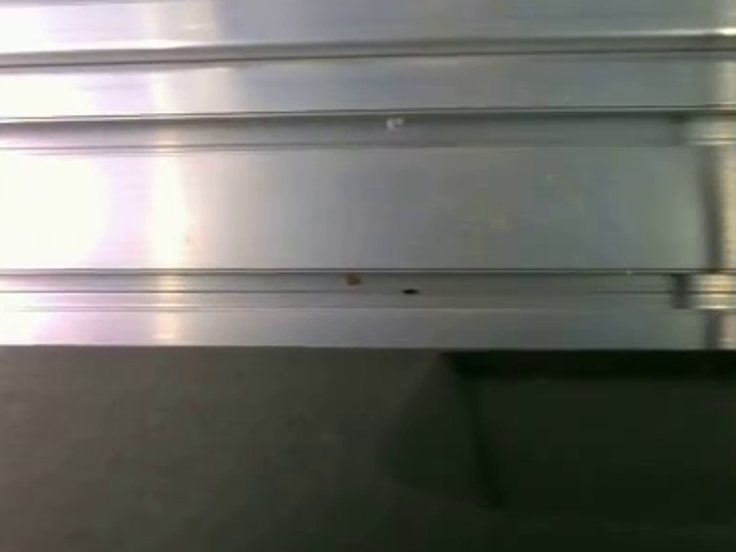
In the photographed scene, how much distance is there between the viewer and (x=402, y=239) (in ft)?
0.672

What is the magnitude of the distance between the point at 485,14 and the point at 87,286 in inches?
5.28

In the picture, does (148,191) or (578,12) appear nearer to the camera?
(578,12)

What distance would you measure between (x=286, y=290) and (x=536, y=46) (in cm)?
9.3

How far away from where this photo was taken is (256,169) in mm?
207

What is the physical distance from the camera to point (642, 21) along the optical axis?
0.606 ft

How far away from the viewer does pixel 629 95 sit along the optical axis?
190mm

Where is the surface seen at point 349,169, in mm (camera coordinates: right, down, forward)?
(-5, -29, 204)

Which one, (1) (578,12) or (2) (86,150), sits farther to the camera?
(2) (86,150)

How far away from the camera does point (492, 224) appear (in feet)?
0.665

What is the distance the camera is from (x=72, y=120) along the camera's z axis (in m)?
0.208

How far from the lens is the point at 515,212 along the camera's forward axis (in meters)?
0.201

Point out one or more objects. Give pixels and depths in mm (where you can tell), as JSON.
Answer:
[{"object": "desk slats", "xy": [400, 125], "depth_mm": 200}, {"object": "dark panel", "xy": [400, 541]}]

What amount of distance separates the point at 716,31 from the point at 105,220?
6.65 inches

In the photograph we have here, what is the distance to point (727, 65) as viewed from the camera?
0.186 metres

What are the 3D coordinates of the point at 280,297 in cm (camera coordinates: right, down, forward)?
(-2.4, 0.6, 21.5)
